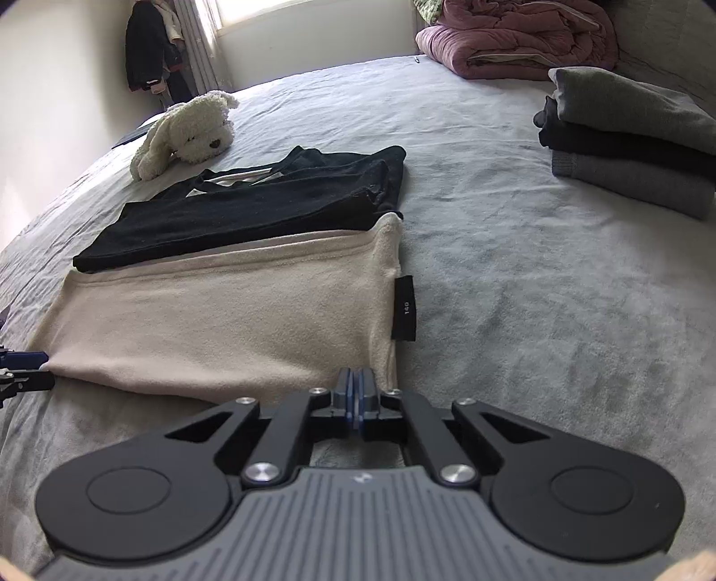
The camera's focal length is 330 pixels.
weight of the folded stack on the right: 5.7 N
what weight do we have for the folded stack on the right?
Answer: The folded stack on the right is listed at 5.7 N.
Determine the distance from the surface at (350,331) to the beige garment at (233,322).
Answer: 8.0 centimetres
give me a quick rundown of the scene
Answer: A gripper is reaching over a bed with a grey sheet, right in front of a beige folded garment with a black one behind it. A stack of dark and grey folded clothes is on the right, and a plush toy lies towards the back left. A bundled quilt sits at the back, with clothes hanging by a curtain in the far left corner.
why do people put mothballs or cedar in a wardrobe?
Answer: They help keep moths from laying eggs on clothes, whose larvae would eat holes in the fabric.
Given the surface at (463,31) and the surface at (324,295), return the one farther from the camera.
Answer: the surface at (463,31)
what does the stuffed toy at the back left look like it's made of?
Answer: fluffy plush fabric
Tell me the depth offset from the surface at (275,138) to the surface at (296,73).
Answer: 155.5 centimetres
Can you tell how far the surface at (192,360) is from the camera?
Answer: 18.6 centimetres
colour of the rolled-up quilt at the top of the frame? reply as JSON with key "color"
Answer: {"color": "dusty pink"}
